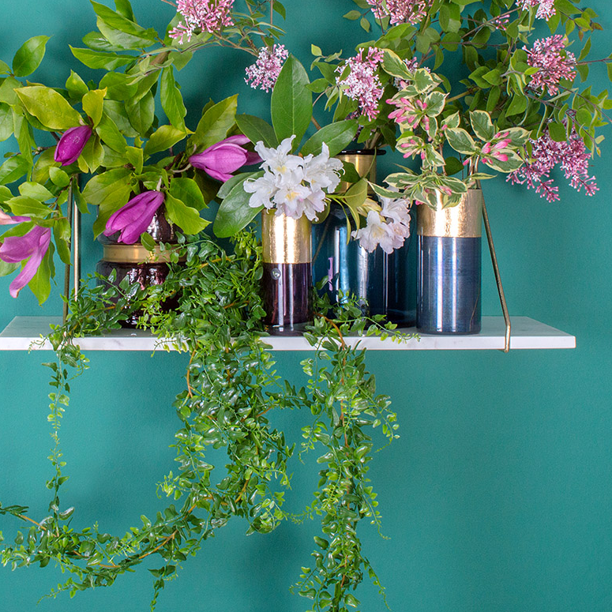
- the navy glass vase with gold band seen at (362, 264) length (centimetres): 22.7
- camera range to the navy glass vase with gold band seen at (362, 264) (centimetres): 118.4
